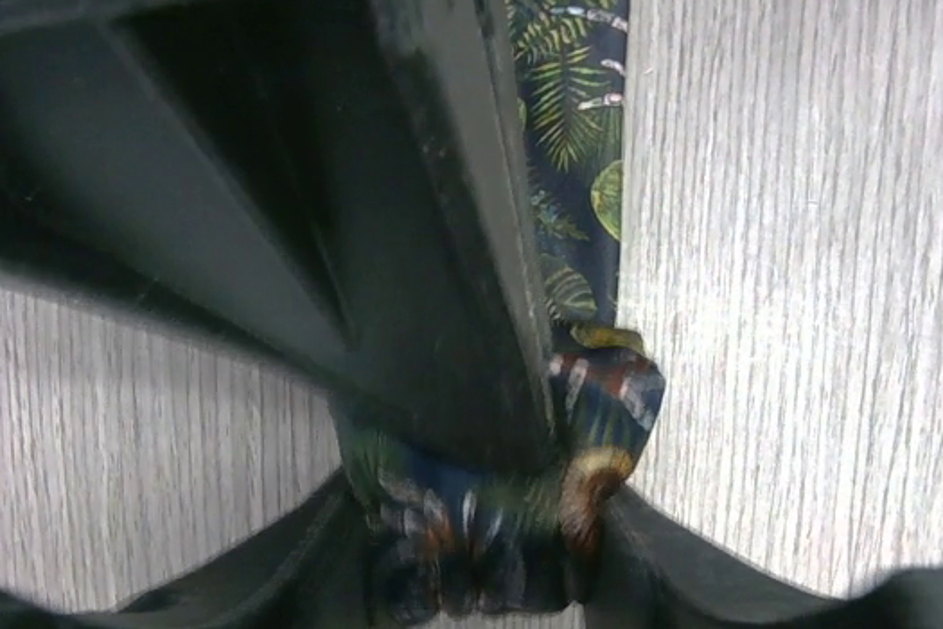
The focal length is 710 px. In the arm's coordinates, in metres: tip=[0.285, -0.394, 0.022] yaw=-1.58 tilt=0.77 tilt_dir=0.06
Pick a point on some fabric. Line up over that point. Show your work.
Fabric: at (466, 540)
Spot straight below the gripper: (481, 467)
Offset right in the image ≈ 0.001 m
Offset up in the image ≈ -0.002 m
Image right, in the arm's axes = (cos(yaw), sin(yaw)) = (cos(-1.58), sin(-1.58)) = (-0.009, -1.000)
Image up, in the arm's axes = (-sin(yaw), cos(yaw)) = (1.000, -0.009)
Move = offset right × image right + offset up × image up = 0.001 × (-0.009, -1.000) + (-0.002) × (1.000, -0.009) = (-0.002, -0.001) m
Target = tip + move = (0.285, -0.394) + (-0.002, -0.001) = (0.283, -0.395) m
Distance to move = √((-0.002)² + (-0.001)²) = 0.002 m
Already lined up (within 0.02 m)? 0.002 < 0.02, so yes
